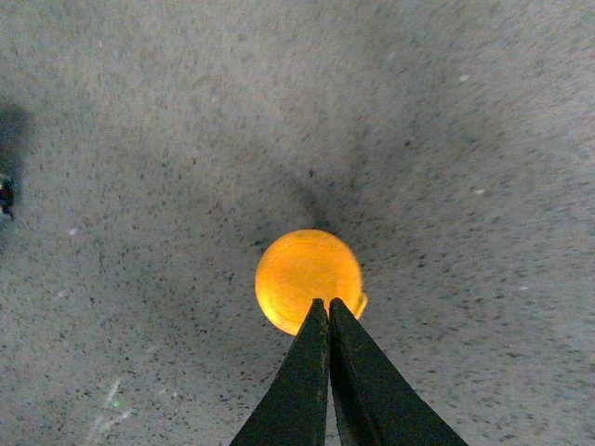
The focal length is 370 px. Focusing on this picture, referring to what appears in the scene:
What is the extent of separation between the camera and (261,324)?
19.4cm

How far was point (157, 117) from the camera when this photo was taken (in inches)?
8.64

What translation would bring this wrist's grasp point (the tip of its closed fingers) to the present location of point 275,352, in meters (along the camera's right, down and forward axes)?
(-0.019, 0.042, 0.090)

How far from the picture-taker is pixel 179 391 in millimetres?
194

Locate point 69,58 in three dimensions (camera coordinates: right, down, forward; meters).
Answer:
(-0.145, -0.107, 0.232)

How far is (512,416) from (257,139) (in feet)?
0.62

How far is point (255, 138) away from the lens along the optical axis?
211mm

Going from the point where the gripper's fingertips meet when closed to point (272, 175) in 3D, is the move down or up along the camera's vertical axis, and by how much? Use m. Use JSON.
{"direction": "up", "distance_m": 0.052}

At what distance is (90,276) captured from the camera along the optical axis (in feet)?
0.69

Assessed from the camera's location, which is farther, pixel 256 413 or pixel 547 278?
pixel 547 278

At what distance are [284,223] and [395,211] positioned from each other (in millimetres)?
60

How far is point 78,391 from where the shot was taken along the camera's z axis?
0.20 m

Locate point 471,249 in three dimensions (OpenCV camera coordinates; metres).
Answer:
(0.089, 0.011, 0.188)

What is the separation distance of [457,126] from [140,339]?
20.7 centimetres

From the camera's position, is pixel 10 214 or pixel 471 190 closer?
pixel 471 190

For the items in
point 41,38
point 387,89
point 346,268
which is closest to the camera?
point 346,268

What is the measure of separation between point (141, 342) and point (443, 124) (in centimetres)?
20.3

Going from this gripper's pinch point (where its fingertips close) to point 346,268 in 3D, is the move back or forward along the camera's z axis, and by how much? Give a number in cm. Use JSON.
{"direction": "forward", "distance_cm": 2.2}

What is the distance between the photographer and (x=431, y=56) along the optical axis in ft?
0.68

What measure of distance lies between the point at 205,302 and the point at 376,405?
150 mm

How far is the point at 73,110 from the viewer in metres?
0.23

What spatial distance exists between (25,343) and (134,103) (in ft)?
0.50

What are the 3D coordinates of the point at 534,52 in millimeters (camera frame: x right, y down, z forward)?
(129, -96, 200)

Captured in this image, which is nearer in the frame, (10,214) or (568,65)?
(568,65)

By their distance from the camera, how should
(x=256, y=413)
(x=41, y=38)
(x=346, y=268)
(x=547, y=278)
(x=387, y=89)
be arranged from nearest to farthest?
1. (x=256, y=413)
2. (x=346, y=268)
3. (x=547, y=278)
4. (x=387, y=89)
5. (x=41, y=38)

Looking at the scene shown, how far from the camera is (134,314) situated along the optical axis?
203 mm

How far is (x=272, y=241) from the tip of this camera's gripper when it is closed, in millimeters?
103
